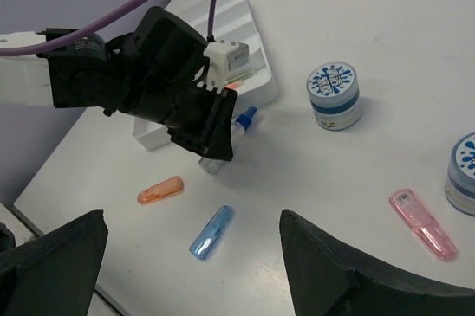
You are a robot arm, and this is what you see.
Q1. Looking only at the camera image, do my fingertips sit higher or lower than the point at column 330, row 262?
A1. higher

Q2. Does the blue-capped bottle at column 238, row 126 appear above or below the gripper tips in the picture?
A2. above

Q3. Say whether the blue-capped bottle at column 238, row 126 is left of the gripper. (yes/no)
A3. no

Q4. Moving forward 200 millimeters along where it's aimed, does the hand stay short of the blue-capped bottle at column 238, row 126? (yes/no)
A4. yes

